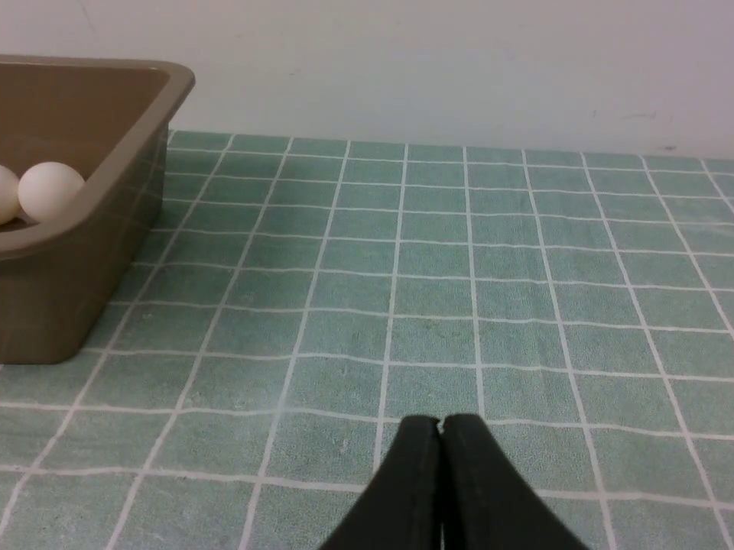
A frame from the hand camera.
Need depth of the spot at <271, 444> from the camera. -> 31.8 centimetres.
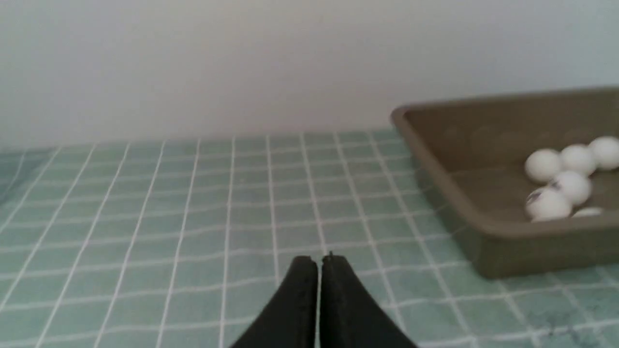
Need depth of the spot at <416, 90> from the camera. -> 60.6 centimetres.
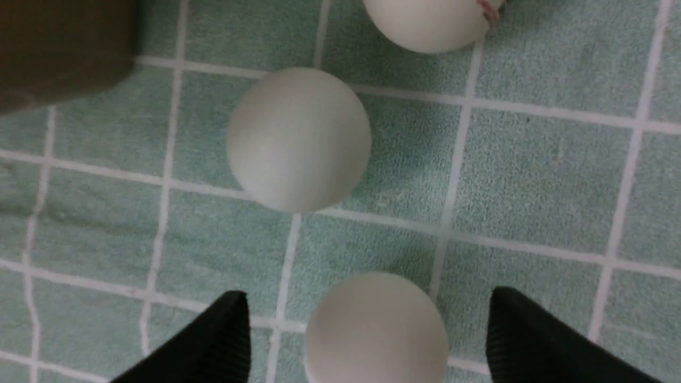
Need depth of the spot at <321, 77> from the camera. -> 12.8 centimetres.
